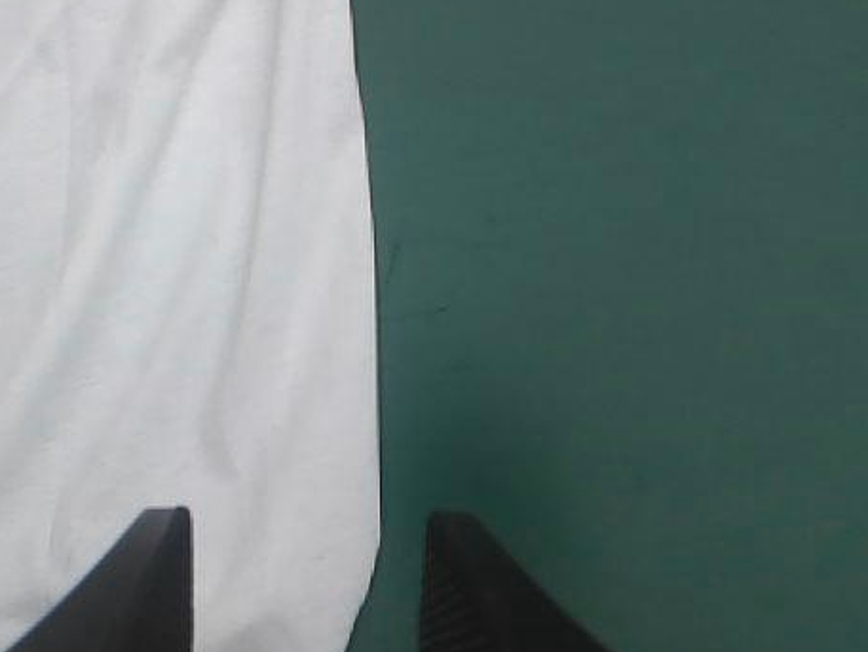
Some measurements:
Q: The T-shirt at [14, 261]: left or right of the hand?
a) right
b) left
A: b
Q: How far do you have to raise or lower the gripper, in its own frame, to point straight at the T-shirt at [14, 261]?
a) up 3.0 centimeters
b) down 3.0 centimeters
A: b
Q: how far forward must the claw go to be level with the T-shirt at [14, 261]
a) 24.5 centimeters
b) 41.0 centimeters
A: a
